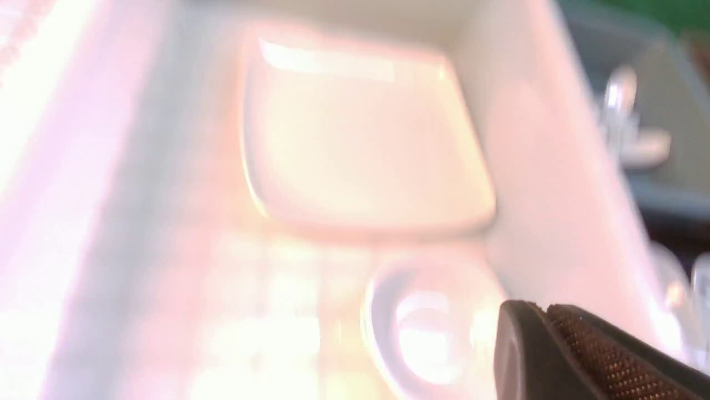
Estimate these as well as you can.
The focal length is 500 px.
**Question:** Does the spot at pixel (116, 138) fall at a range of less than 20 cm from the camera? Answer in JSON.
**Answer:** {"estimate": false}

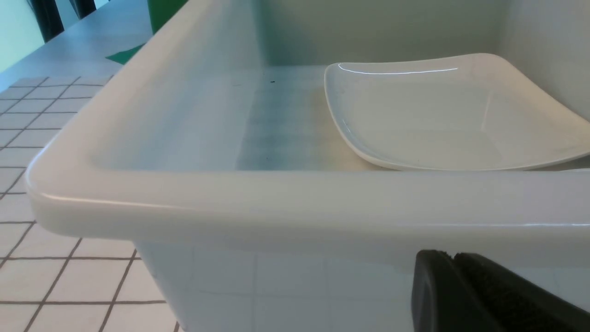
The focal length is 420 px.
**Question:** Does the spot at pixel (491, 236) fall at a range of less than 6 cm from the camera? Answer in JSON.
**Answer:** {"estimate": false}

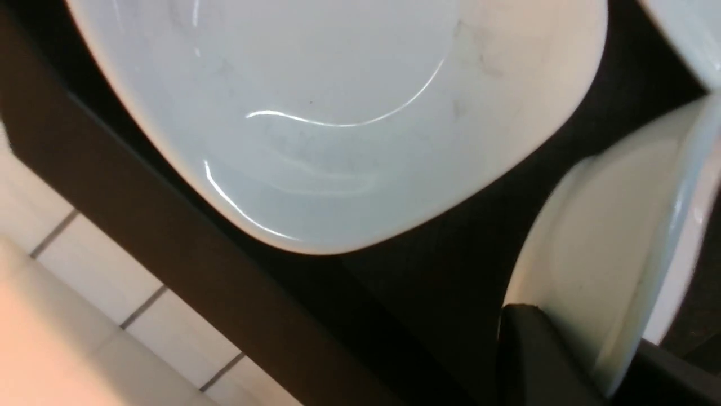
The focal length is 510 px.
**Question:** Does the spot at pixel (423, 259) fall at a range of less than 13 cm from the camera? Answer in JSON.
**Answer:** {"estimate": false}

